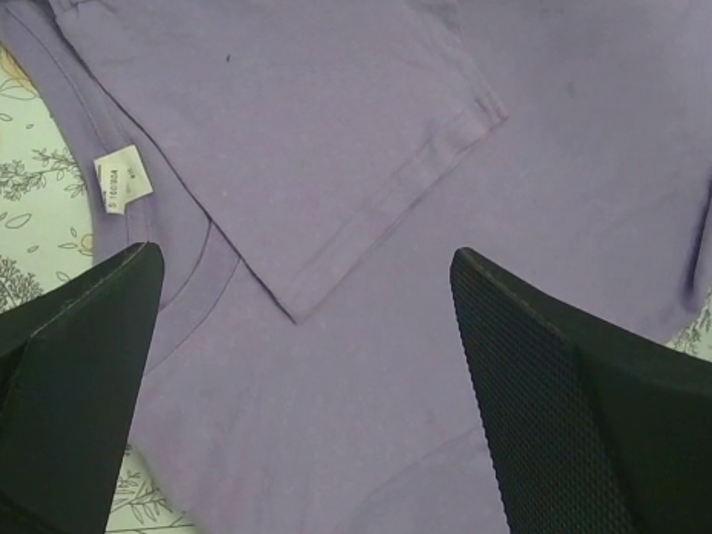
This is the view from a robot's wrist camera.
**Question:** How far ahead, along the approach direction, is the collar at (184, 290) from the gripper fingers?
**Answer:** Along the gripper's pointing direction, the collar at (184, 290) lies ahead of the fingertips by 6.5 cm.

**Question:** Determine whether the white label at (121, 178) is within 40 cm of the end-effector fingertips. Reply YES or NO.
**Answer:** YES

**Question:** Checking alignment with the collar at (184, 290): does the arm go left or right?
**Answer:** To grasp the collar at (184, 290), the jaws have to slide left.

